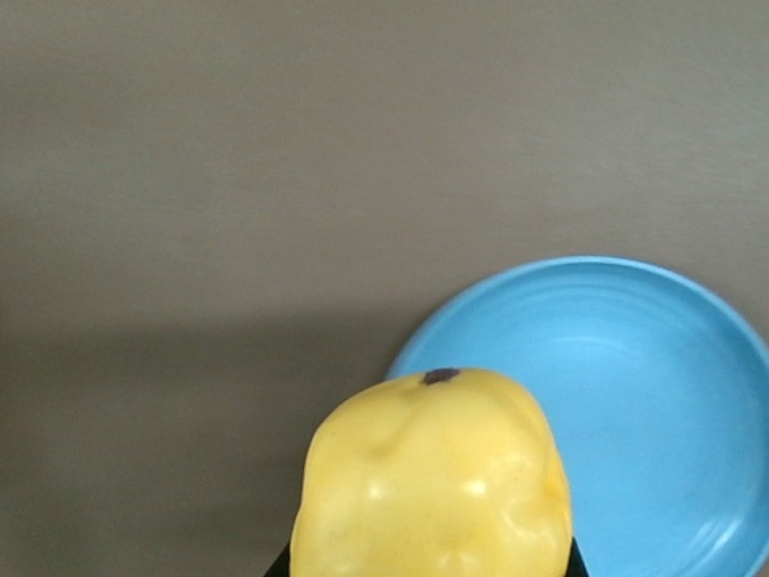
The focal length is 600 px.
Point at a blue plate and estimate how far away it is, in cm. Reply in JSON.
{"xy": [661, 393], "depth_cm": 28.5}
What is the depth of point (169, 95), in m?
0.282
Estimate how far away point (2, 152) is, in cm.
29.1
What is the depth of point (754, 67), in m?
0.267
